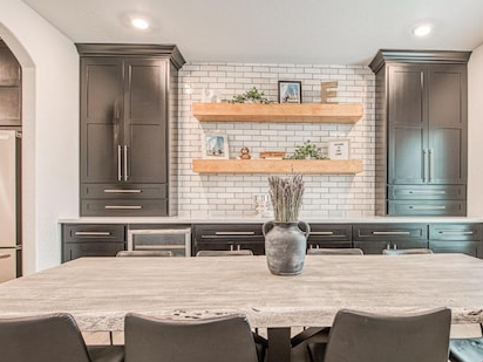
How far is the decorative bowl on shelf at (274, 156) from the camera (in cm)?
359.6
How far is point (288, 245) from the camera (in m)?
1.45
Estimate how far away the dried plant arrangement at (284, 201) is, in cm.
141.6
